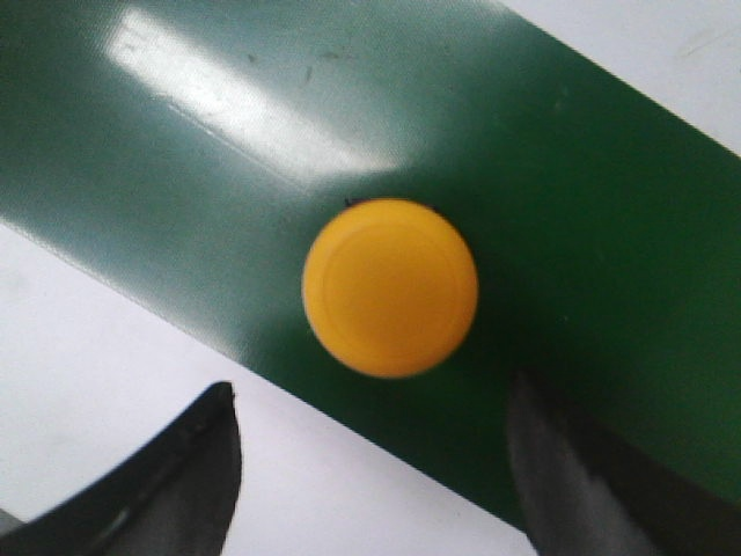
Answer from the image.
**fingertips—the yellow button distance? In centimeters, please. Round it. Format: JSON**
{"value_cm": 3}

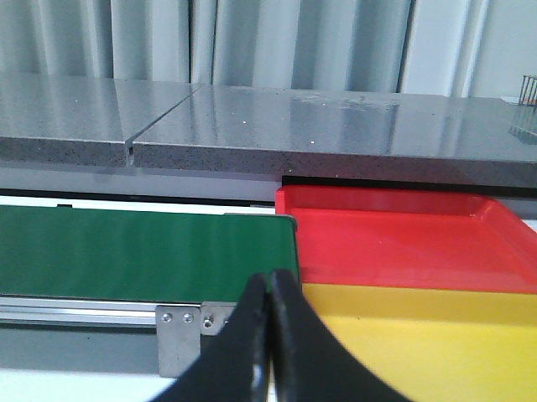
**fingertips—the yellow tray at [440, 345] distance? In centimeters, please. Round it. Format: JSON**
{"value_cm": 31}

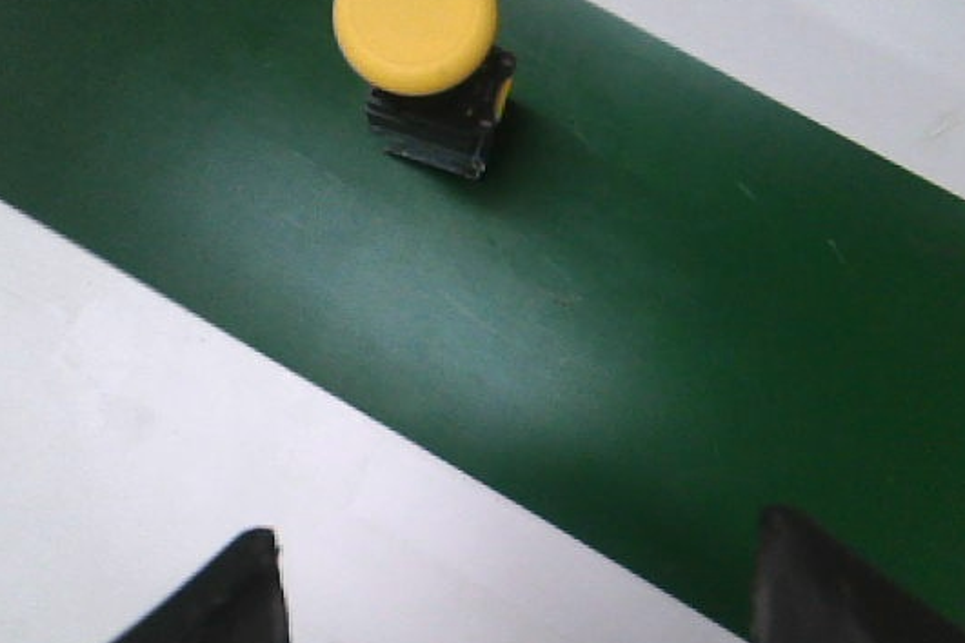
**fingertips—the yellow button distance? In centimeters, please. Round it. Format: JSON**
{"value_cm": 14}

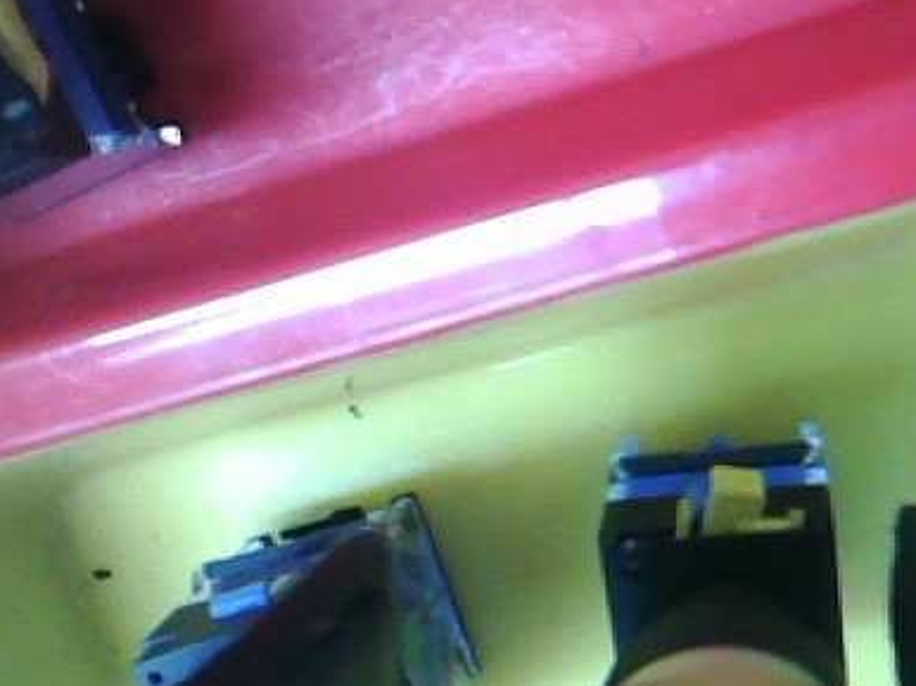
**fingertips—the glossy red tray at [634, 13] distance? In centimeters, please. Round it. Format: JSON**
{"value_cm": 8}

